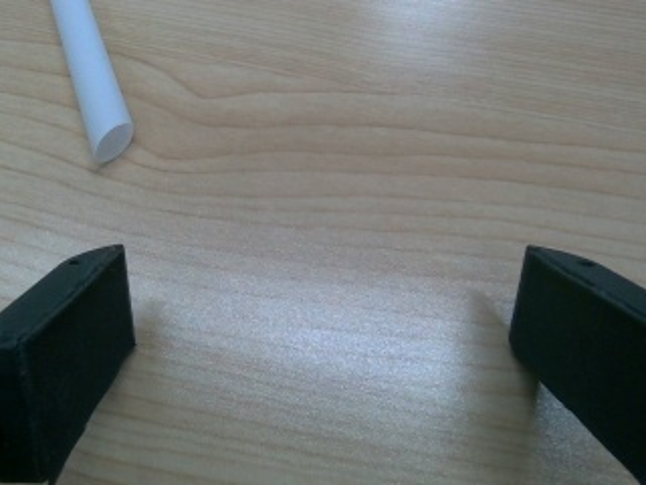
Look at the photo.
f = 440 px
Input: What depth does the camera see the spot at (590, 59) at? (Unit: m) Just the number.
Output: 0.152
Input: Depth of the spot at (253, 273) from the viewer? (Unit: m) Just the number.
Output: 0.107
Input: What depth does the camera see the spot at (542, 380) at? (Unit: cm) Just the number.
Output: 9.1
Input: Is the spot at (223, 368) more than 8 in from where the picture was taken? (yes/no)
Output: No
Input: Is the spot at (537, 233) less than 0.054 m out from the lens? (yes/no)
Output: No
